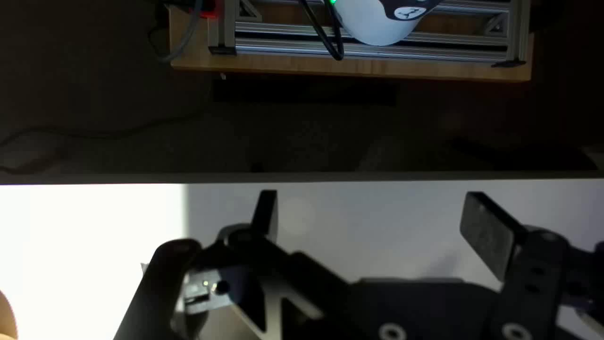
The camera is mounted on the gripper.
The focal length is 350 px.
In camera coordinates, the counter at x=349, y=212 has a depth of 19.1 in.
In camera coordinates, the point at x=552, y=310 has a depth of 3.0 in.
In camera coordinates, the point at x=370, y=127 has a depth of 52.8 in.
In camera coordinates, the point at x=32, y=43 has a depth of 46.7 in.
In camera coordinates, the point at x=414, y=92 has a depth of 53.1 in.
